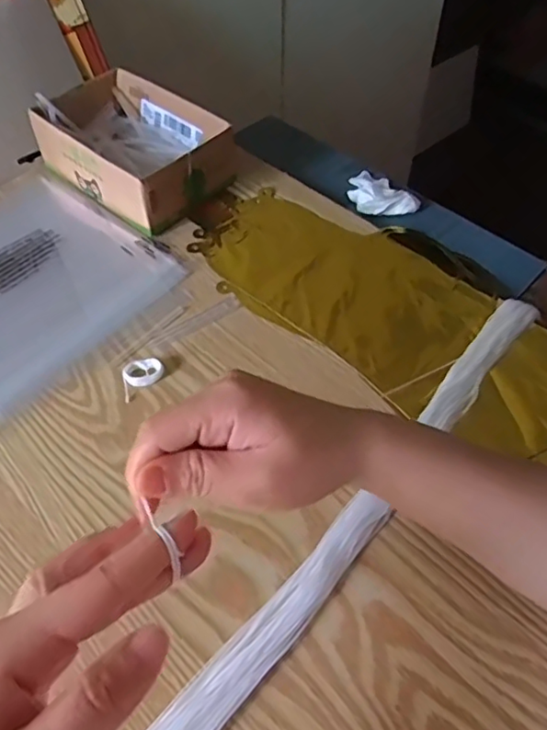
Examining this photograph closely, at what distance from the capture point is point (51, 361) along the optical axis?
1.657 ft

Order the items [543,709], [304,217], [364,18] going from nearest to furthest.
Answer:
[543,709] → [304,217] → [364,18]

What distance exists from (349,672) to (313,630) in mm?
30

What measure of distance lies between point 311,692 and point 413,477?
15.7 cm

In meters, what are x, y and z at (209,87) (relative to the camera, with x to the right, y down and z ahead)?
(-0.122, -0.523, 1.070)

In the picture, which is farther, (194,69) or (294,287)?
(194,69)

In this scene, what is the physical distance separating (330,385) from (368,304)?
0.288 feet

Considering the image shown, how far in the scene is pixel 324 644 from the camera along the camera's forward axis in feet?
1.24

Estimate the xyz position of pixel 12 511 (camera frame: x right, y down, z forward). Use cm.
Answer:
(-17.8, 9.8, 43.1)

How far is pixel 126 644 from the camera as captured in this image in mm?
206

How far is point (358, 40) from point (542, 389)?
1.49 metres

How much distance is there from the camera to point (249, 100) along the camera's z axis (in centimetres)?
108.4

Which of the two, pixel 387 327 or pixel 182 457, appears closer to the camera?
pixel 182 457

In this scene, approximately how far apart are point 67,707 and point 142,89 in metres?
0.62

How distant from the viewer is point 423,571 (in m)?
0.40

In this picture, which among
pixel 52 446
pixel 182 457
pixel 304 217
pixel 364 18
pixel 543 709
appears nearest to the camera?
pixel 182 457

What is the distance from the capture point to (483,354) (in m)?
0.49

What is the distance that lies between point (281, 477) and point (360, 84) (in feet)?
5.71

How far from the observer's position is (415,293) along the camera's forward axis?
52.6 centimetres

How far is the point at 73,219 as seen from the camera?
607 mm

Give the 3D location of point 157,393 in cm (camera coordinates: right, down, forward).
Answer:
(-9.2, 2.1, 48.5)

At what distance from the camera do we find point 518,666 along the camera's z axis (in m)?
0.37
